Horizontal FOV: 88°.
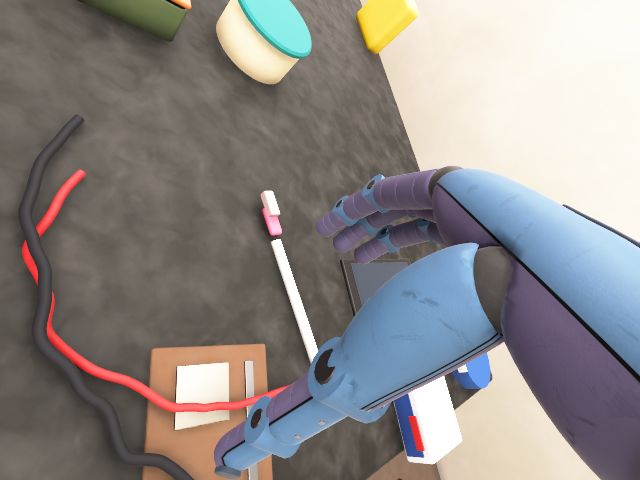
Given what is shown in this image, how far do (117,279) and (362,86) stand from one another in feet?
2.790

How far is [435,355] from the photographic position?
8.4cm

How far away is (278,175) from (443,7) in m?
1.777

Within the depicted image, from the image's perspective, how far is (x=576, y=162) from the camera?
1.323 metres

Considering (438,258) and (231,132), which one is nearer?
(438,258)

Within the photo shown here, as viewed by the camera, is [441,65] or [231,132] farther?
[441,65]

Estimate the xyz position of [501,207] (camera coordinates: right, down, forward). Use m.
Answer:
(0.049, -0.009, 0.090)

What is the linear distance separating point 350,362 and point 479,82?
6.131ft

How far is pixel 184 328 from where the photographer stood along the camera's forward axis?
14.72 inches

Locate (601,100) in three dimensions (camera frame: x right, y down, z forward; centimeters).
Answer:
(109.0, -54.0, 127.6)

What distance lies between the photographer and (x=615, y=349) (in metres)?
0.054

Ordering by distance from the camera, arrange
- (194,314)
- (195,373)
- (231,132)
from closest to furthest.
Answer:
(195,373)
(194,314)
(231,132)

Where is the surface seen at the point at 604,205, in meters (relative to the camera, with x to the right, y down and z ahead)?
(1.086, -0.132, 1.258)

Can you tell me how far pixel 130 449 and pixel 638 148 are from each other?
66.46 inches

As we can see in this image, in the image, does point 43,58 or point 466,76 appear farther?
point 466,76

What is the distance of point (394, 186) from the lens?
0.518ft

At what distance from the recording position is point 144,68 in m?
0.463

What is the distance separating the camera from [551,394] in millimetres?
62

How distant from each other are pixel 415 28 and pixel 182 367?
2.124 metres

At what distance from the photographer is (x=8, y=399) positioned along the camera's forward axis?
0.262 metres

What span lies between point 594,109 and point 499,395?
1257mm

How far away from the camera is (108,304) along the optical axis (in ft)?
1.089

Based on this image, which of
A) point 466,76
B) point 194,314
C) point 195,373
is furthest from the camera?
point 466,76
